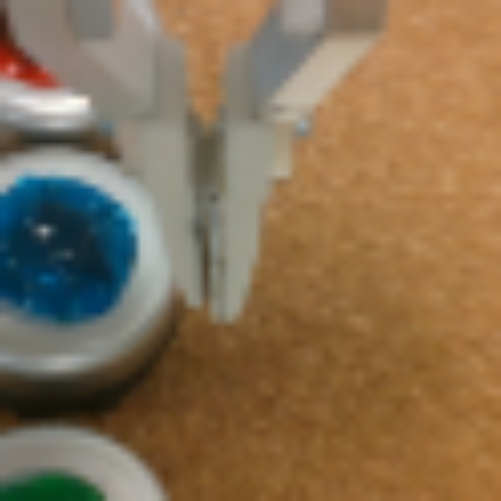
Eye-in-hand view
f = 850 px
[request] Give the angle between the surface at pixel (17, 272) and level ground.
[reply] Approx. 26 deg.
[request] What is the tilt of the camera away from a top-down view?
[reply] Approx. 27 deg.
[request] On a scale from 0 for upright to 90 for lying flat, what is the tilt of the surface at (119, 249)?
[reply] Approx. 65 deg.
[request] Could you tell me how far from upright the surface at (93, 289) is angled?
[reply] Approx. 58 deg.
